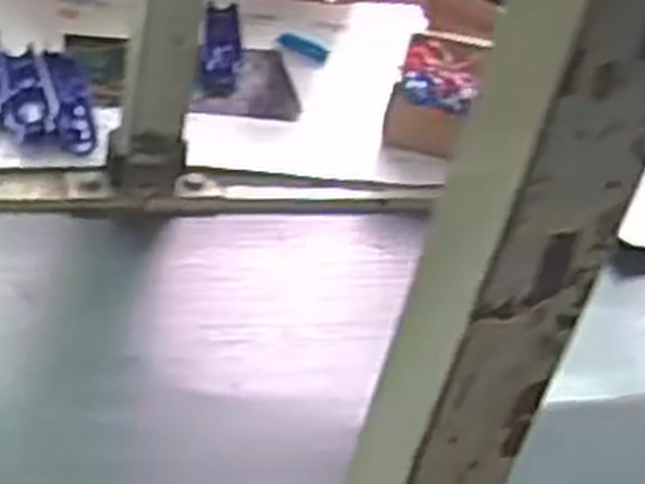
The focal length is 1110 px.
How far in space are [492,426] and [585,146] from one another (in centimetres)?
11.2

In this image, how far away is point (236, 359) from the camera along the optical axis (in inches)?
28.28

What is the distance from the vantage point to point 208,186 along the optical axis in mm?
887

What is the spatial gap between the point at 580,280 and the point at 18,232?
0.482m

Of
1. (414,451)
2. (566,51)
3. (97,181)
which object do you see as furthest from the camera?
(97,181)

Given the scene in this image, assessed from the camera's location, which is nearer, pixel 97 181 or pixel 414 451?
pixel 414 451

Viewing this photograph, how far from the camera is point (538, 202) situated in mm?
344

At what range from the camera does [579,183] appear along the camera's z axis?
1.129 ft

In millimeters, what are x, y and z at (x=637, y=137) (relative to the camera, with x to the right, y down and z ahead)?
(88, -30, 344)

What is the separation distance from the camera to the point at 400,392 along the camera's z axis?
41.1 cm

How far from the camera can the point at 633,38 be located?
0.322 metres

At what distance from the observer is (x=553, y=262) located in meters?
0.362

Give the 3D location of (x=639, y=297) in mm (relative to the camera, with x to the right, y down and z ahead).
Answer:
(242, 45, 936)

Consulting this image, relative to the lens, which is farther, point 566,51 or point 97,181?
point 97,181

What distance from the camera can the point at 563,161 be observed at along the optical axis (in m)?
0.335

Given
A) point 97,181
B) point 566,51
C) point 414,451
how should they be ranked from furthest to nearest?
point 97,181, point 414,451, point 566,51

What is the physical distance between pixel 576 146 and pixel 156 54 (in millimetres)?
488

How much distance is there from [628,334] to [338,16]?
50.2cm

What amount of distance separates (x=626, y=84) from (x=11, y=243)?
50.7 centimetres

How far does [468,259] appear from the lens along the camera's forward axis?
36.5 cm

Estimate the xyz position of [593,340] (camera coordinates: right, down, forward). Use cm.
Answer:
(19.4, 7.3, 87.0)

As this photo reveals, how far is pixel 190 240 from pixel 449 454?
46.7 cm
